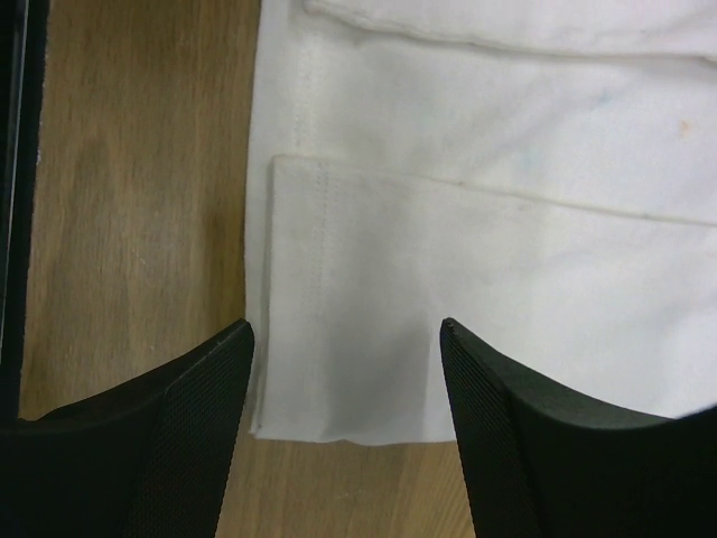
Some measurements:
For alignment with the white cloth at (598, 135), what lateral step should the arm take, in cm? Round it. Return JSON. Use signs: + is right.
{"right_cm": 10}
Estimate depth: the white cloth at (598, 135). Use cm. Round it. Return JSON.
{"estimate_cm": 17}
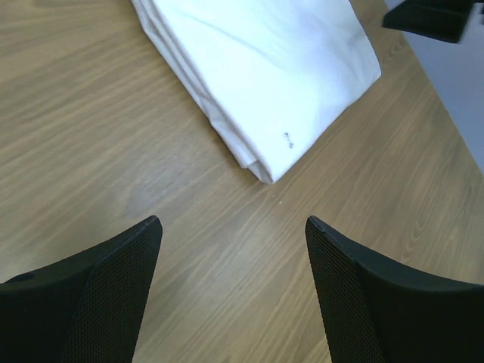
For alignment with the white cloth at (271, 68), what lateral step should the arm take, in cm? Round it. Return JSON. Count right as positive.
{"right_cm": 3}
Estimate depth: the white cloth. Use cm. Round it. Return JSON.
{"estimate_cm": 30}
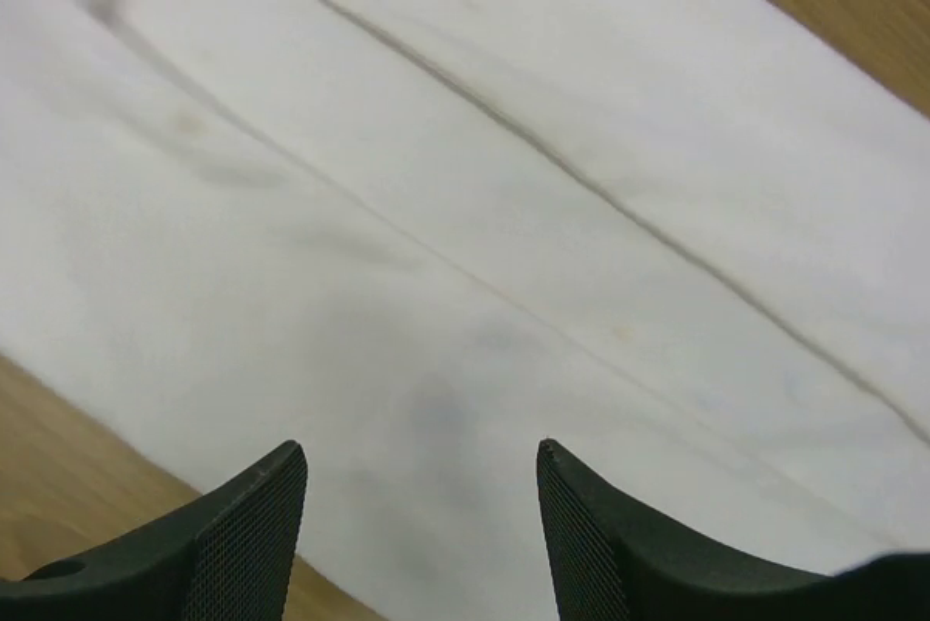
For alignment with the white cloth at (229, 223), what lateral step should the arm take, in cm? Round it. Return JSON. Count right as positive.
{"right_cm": -7}
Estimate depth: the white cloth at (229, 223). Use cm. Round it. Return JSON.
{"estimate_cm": 22}
